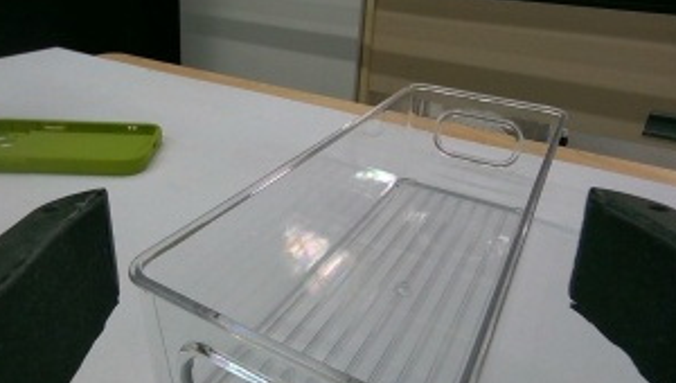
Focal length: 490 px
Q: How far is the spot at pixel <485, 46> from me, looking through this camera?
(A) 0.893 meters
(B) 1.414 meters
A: B
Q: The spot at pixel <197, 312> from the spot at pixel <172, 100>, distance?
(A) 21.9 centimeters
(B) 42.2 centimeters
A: B
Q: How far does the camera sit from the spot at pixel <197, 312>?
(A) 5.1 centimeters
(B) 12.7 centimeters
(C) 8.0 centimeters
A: B
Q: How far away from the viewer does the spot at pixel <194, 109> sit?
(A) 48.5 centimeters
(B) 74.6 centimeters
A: A
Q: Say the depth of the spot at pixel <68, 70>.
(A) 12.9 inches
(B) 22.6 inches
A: B
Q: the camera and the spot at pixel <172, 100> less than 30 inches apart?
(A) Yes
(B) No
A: A
